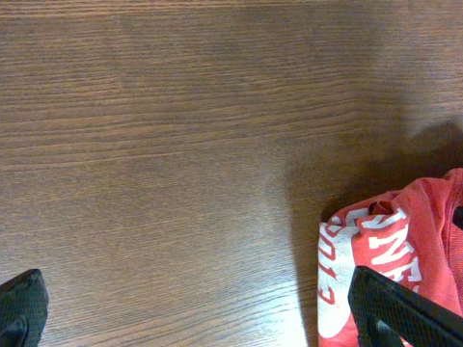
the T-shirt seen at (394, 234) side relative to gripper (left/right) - right
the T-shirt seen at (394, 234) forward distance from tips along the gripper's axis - 11.7 centimetres
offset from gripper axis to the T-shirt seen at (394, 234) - right 14.4 centimetres, then down 7.0 centimetres
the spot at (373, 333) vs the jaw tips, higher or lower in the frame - lower
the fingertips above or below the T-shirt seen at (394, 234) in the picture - below
